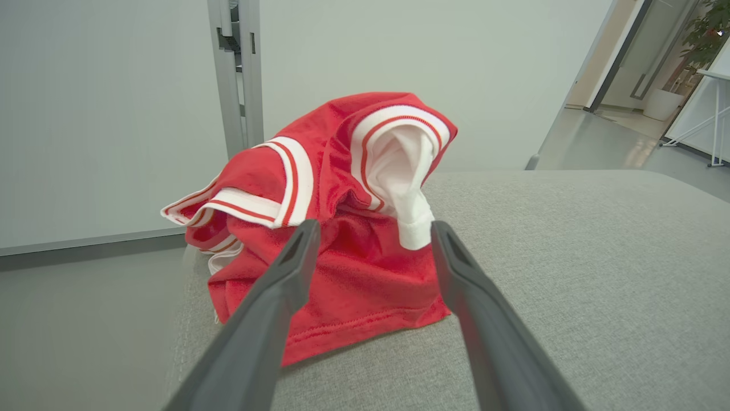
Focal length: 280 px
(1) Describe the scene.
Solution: A crumpled red garment with white striped trim lies on a grey, fabric-like surface, with two dark gripper fingers in front of it. Behind it are pale panels joined by a metal frame. At the upper right, a shiny floor leads to a doorway area with a potted plant.
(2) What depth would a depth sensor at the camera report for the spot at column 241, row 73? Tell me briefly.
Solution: Somewhere near 0.544m.
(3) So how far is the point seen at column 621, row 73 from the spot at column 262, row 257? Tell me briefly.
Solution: ~4.522m
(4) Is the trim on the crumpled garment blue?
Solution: No, the trim is white with red stripes.
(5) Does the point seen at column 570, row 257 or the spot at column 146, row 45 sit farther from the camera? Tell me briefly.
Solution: the spot at column 146, row 45
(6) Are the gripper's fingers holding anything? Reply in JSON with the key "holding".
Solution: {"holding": "no"}
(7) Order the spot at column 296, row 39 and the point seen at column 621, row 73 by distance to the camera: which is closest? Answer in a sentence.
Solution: That's the spot at column 296, row 39.
